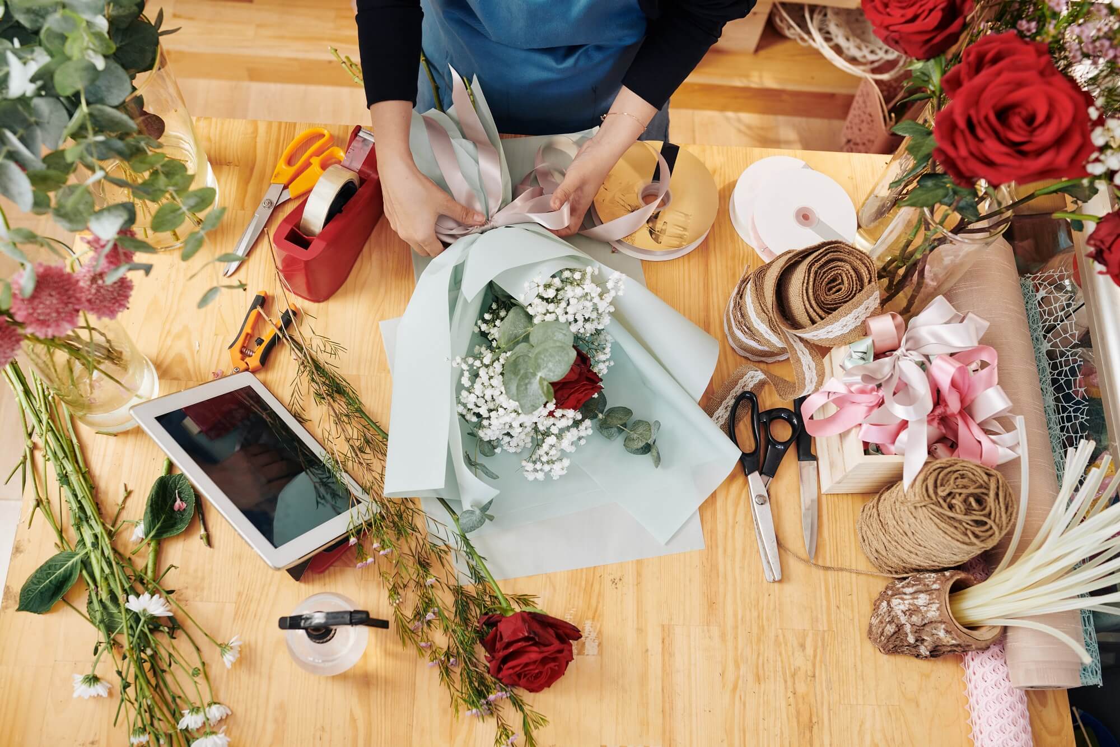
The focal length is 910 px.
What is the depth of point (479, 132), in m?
1.03
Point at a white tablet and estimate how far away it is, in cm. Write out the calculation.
Pixel: (253, 465)
Edge pixels: (170, 394), (336, 537)
Apparent size = √((336 − 170)² + (537 − 394)²) = 219 px
Actual size ≈ 23.5 cm
Depth = focal length × actual size / apparent size = 910 × 23.5 / 219 = 97.6 cm
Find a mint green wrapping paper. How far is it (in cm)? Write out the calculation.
Pixel: (630, 381)
Edge pixels: (412, 129), (684, 523)
Apparent size = √((684 − 412)² + (523 − 129)²) = 479 px
Actual size ≈ 53.2 cm
Depth = focal length × actual size / apparent size = 910 × 53.2 / 479 = 101.1 cm
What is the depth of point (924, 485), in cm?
89.6
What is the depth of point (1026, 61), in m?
0.73
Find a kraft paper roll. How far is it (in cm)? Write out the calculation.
Pixel: (1043, 488)
Edge pixels: (995, 242), (1053, 686)
Apparent size = √((1053 − 995)² + (686 − 242)²) = 448 px
Actual size ≈ 48.9 cm
Depth = focal length × actual size / apparent size = 910 × 48.9 / 448 = 99.3 cm
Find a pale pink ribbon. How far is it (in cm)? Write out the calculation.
Pixel: (526, 193)
Edge pixels: (432, 153), (640, 224)
Apparent size = √((640 − 432)² + (224 − 153)²) = 220 px
Actual size ≈ 25.0 cm
Depth = focal length × actual size / apparent size = 910 × 25.0 / 220 = 103.4 cm
